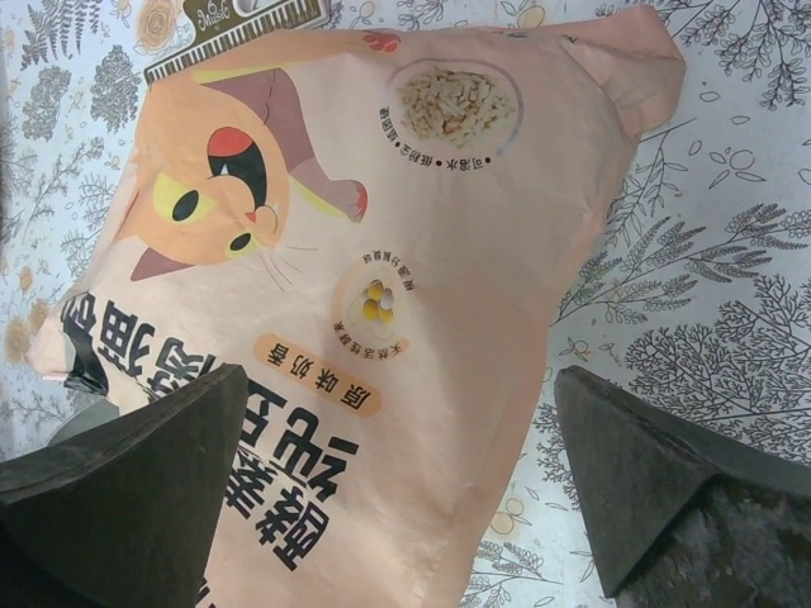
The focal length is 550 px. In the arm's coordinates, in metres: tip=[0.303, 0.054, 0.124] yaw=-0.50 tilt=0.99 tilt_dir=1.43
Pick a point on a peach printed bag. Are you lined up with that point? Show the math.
Peach printed bag: at (369, 184)
Where the gripper would land if lowered vertically: (445, 369)
Gap right in the image ~ -0.031 m
Gap up in the image ~ 0.064 m
Image right, in the arm's axes = (cos(yaw), sin(yaw)) = (cos(-0.50), sin(-0.50)) = (0.878, -0.479)
Image up, in the arm's axes = (-sin(yaw), cos(yaw)) = (0.479, 0.878)
Move = gap right * image right + gap up * image up = -0.031 * (0.878, -0.479) + 0.064 * (0.479, 0.878) = (0.003, 0.071) m
Target = tip + move = (0.303, 0.054) + (0.003, 0.071) = (0.306, 0.125) m
Length of the move = sqrt(0.003**2 + 0.071**2) = 0.071 m
Lined up (within 0.02 m)? 0.071 >= 0.02, so no
